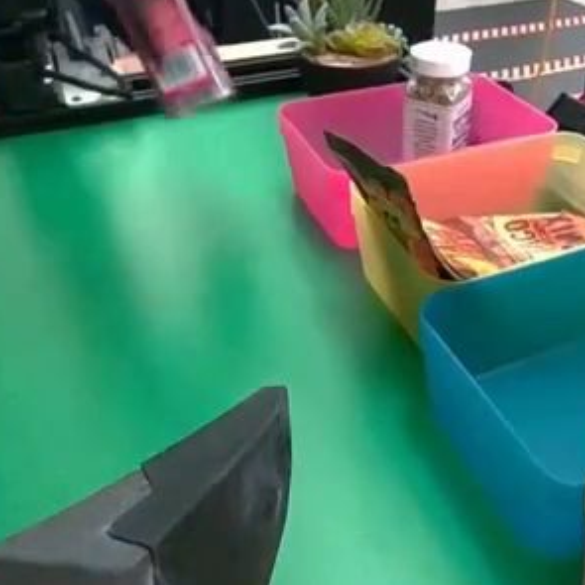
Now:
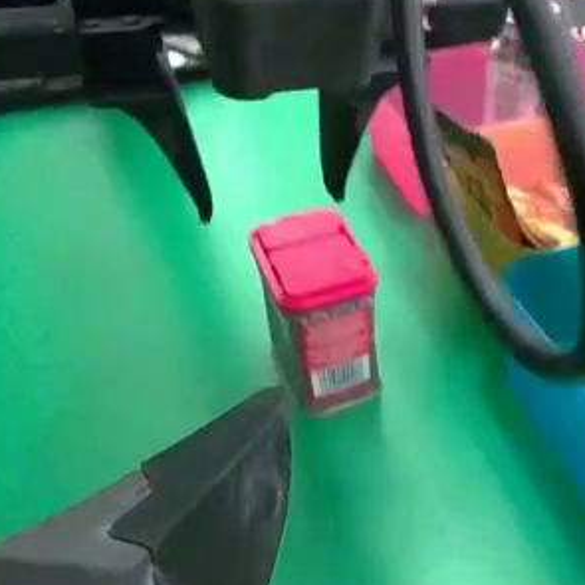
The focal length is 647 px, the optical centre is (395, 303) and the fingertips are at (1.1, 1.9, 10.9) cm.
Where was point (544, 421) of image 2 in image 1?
[467, 451]
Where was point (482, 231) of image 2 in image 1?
[400, 264]
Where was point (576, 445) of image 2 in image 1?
[499, 473]
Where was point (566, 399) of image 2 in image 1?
[489, 428]
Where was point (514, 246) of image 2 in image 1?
[432, 279]
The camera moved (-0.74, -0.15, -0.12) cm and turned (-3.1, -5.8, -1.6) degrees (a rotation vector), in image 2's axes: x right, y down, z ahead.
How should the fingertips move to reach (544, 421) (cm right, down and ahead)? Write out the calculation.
In image 1: (467, 451)
Lens distortion: small
With the camera's turn undone = (467, 451) rotated by (3.1, 5.8, 1.6) degrees = (529, 420)
Disparity in x = 529 - 544 = -15 px
Pixels from centre = 529 - 395 = 134 px
Depth = (focal length * move right - pixels from centre * move ahead) / disparity = (647 * (-0.74) - 134 * (-0.12)) / (-15) = (-478.78 - (-16.08)) / (-15) = -462.7 / (-15) = 30.8 cm
Right of the camera = (x - centre x) * depth / focal length = (544 - 395) * 30.8 / 647 = 7.1 cm
Down from the camera = (y - centre y) * depth / focal length = (421 - 303) * 30.8 / 647 = 5.6 cm
Offset = (right, down, depth) - fingertips = (7.1, 5.6, 30.8) - (1.1, 1.9, 10.9) = (6.0, 3.7, 19.9) cm
If I closed now, would that point be between the fingertips? no
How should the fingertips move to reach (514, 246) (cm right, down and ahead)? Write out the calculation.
In image 1: (432, 279)
Lens distortion: small
With the camera's turn undone = (432, 279) rotated by (3.1, 5.8, 1.6) degrees = (500, 245)
Disparity in x = 500 - 514 = -14 px
Pixels from centre = 500 - 395 = 105 px
Depth = (focal length * move right - pixels from centre * move ahead) / disparity = (647 * (-0.74) - 105 * (-0.12)) / (-14) = (-478.78 - (-12.6)) / (-14) = -466.18 / (-14) = 33.3 cm
Right of the camera = (x - centre x) * depth / focal length = (514 - 395) * 33.3 / 647 = 6.1 cm
Down from the camera = (y - centre y) * depth / focal length = (246 - 303) * 33.3 / 647 = -2.9 cm
Offset = (right, down, depth) - fingertips = (6.1, -2.9, 33.3) - (1.1, 1.9, 10.9) = (5.0, -4.8, 22.4) cm
If I closed now, would that point be between the fingertips? no
